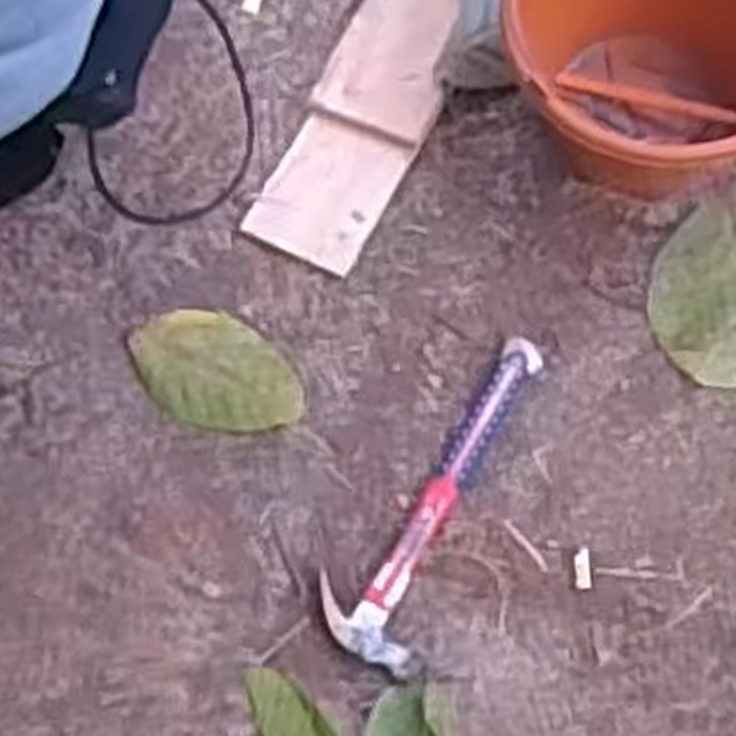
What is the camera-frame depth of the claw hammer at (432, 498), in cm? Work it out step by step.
Edges: (513, 336), (366, 664)
Physical size across the view ≈ 27.4 cm
Size in the image = √((513 − 366)² + (664 − 336)²) = 359 px
Focal length ≈ 1400 px
Distance from the camera = focal length × physical size ÷ size in the image = 1400 × 27.4 ÷ 359 = 106.9 cm
